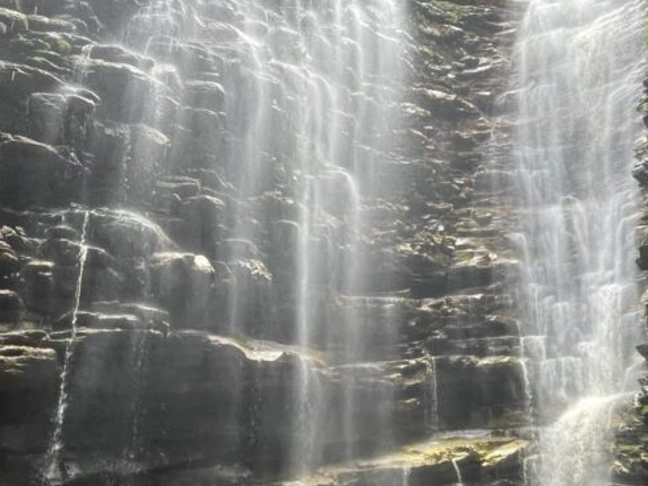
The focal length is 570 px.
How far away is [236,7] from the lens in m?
25.4

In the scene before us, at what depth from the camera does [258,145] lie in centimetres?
2172

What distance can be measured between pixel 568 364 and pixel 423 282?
6.43 m

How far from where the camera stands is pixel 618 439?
17.1 m

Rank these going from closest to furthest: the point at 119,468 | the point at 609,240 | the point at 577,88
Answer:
the point at 119,468 → the point at 609,240 → the point at 577,88

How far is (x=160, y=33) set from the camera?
21.9 m

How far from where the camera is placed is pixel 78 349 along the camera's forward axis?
14.0 meters

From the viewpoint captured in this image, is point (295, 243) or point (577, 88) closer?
point (295, 243)

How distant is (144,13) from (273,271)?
10.9 metres

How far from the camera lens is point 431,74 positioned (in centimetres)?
3163

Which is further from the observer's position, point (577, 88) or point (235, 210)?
point (577, 88)

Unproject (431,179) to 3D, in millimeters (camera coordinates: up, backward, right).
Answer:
(2815, -27963, 4991)

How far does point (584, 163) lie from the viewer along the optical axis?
26905 mm

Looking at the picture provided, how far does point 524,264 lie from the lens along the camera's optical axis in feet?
79.9

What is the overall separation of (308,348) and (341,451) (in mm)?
3919

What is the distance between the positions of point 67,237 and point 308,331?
9.53m

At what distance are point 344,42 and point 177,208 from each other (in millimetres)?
14611

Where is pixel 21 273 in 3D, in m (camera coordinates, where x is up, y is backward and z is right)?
(-0.82, -14.17, -7.80)

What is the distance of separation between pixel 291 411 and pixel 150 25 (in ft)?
49.6

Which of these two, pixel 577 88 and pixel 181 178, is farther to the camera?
pixel 577 88

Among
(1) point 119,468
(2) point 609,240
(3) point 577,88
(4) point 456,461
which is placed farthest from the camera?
(3) point 577,88

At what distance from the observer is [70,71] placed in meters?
18.0

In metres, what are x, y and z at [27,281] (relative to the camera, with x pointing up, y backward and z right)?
(-1.03, -14.19, -7.68)
